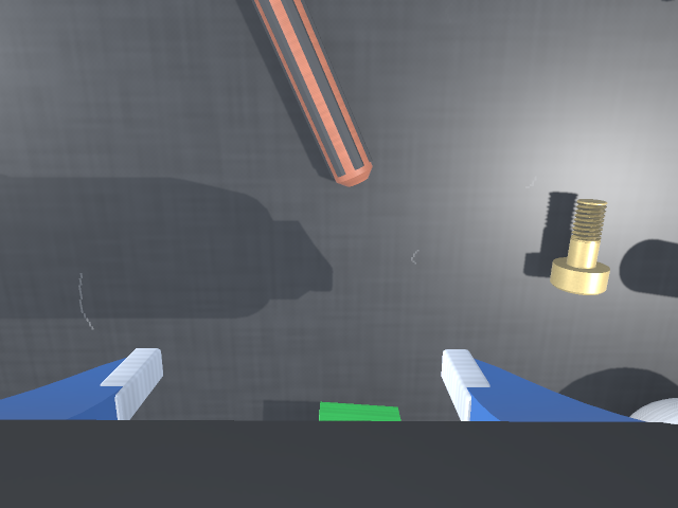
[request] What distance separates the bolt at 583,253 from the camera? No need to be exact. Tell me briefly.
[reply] Estimated at 0.16 m.
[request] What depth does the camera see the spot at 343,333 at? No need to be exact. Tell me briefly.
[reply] Around 0.18 m.
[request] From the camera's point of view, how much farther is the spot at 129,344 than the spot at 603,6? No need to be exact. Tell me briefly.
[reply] It's 0.03 m farther away.
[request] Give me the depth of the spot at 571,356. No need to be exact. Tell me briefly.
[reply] Roughly 0.19 m.
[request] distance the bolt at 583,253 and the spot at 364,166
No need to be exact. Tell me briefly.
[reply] Estimated: 0.08 m.
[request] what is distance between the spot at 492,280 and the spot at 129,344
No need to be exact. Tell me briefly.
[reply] About 0.15 m.
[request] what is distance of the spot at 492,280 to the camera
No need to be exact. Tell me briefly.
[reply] Estimated at 0.18 m.
